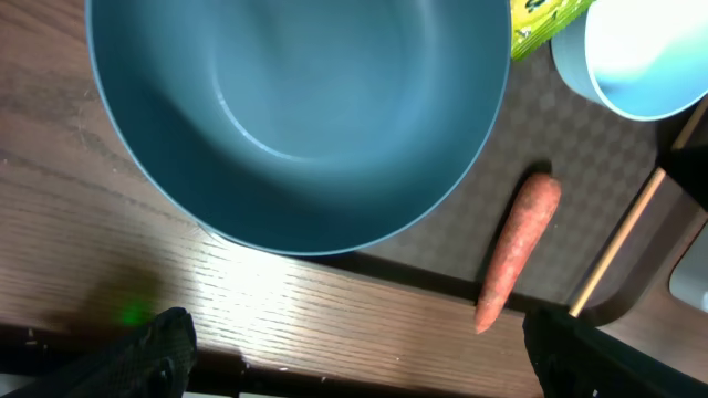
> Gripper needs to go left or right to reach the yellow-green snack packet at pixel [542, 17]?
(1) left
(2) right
2
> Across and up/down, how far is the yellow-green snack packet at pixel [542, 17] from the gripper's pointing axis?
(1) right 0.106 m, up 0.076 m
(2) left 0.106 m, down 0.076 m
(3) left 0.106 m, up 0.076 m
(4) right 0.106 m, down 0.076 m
1
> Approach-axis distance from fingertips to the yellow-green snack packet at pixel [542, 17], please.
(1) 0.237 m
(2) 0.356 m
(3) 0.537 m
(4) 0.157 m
4
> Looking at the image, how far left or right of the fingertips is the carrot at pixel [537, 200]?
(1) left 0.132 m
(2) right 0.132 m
2
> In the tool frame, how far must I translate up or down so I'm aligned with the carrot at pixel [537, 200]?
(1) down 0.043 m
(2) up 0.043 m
1
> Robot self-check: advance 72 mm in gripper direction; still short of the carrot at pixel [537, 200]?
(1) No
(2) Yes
2
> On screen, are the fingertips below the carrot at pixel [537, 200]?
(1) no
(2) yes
2
